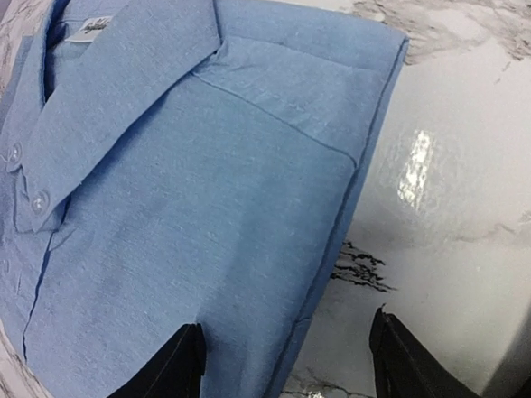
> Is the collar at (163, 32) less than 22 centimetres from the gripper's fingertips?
yes
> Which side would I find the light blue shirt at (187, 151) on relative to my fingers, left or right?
left
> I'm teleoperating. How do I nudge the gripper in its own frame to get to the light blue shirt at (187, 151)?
left 3.4 centimetres, then up 5.1 centimetres, then forward 3.9 centimetres
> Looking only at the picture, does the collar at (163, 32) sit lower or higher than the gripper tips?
higher
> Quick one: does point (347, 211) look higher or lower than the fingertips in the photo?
higher
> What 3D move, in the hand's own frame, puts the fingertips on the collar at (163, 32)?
left 4.5 centimetres, then up 9.4 centimetres, then forward 5.5 centimetres
